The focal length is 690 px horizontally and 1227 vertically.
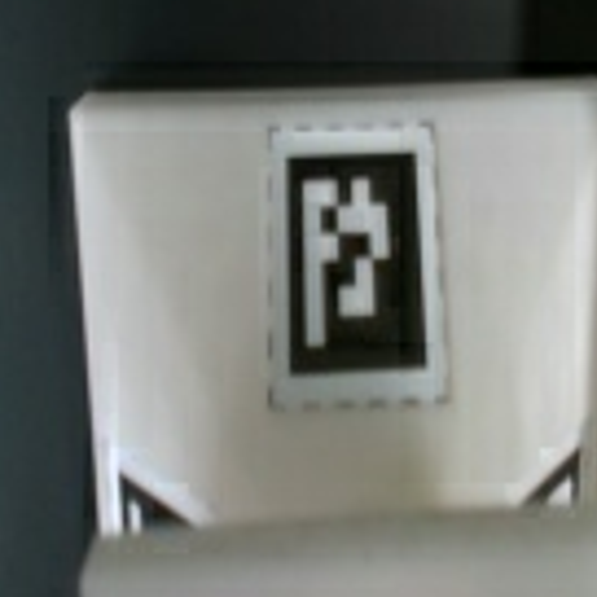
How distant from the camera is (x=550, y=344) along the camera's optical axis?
111 mm

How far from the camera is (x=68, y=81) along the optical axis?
11.3 centimetres

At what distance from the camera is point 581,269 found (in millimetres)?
109

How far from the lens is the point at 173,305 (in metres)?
0.108

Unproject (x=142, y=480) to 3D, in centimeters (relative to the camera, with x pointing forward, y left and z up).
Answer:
(11.3, 2.5, -1.7)

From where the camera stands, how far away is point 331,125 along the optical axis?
4.14 inches

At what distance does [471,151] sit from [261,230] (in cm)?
3.3

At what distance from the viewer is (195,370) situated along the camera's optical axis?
0.362ft

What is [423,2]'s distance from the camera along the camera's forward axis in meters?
0.113

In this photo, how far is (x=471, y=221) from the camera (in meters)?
0.108

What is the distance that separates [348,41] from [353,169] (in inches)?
0.58

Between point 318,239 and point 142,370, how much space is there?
30mm

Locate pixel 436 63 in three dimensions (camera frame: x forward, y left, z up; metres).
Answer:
(0.115, -0.023, 0.022)

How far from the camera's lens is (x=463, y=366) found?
0.365ft

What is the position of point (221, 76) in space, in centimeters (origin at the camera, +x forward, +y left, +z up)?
(11.4, 1.2, 2.0)

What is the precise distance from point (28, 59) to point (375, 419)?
64 millimetres

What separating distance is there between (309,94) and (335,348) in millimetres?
23

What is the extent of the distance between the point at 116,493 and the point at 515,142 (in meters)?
0.071
